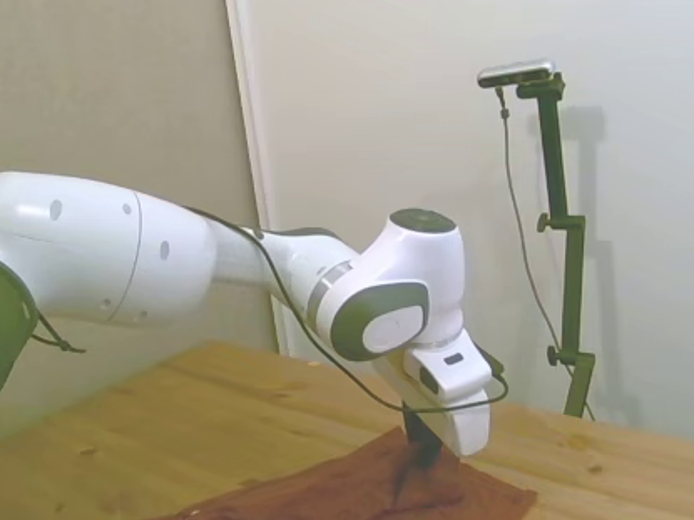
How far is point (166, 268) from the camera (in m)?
0.485
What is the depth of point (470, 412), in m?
0.685
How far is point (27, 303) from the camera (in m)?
0.422
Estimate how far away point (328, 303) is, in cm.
63.2
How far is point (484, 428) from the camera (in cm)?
69.7
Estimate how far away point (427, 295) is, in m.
0.644
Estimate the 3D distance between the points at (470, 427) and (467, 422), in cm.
0.8
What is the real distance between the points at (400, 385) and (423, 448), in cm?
8.5
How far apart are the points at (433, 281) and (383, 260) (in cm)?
5.9
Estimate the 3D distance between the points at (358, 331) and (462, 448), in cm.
19.2
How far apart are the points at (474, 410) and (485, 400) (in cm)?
1.8
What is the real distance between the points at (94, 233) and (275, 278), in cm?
26.9
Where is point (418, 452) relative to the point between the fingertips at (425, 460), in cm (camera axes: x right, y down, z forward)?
-0.8, -1.0, 0.3
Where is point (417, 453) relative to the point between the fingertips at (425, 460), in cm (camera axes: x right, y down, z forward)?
-1.0, -0.8, 0.3
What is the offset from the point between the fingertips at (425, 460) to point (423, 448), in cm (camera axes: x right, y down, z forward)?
-0.8, -2.4, -3.4
